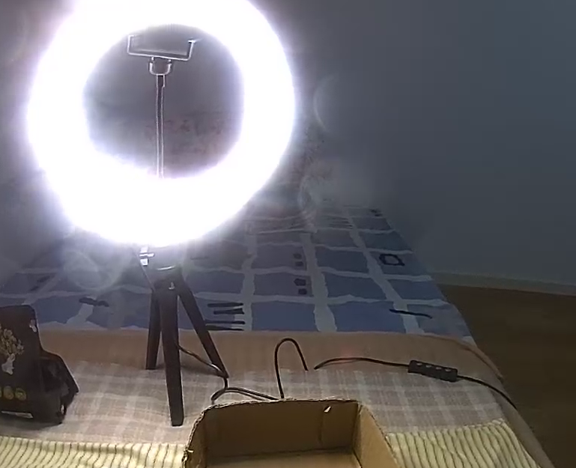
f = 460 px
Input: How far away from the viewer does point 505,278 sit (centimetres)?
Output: It's 186.0 centimeters away.
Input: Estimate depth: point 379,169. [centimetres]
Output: Roughly 173.9 centimeters from the viewpoint.
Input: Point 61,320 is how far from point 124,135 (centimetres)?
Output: Roughly 43.6 centimeters in a straight line.
